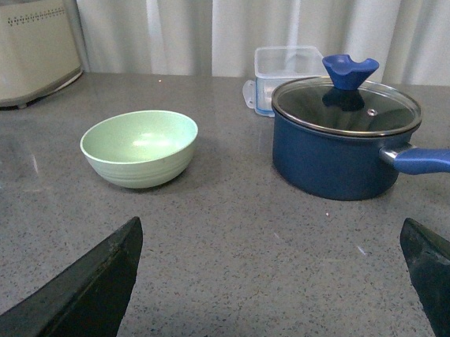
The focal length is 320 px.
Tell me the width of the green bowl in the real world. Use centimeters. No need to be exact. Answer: Looks like 11 centimeters.
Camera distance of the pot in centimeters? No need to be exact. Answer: Looks like 31 centimeters.
